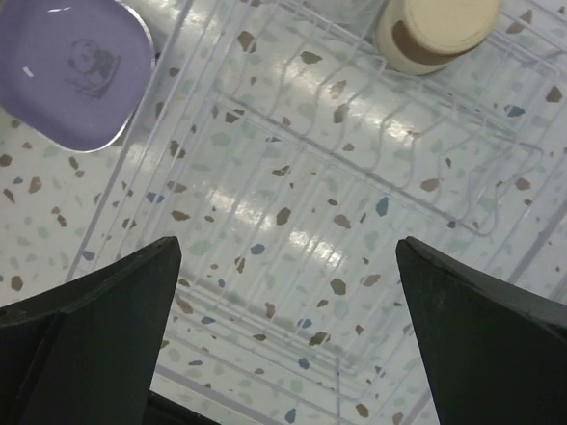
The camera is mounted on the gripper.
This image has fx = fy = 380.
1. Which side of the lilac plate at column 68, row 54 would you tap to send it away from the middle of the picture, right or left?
Right.
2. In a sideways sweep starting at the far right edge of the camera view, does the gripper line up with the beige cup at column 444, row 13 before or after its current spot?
Before.
